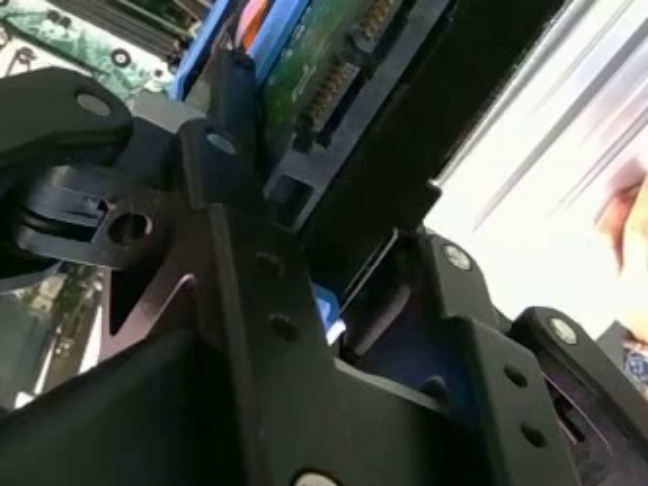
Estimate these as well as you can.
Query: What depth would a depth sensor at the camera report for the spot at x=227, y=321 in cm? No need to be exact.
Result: From the viewpoint of this photo, the spot at x=227, y=321 is 8 centimetres away.
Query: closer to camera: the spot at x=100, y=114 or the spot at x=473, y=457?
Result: Out of the spot at x=100, y=114 and the spot at x=473, y=457, closest to the camera is the spot at x=473, y=457.
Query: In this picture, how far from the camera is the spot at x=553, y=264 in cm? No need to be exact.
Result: In this image, the depth of the spot at x=553, y=264 is roughly 55 centimetres.
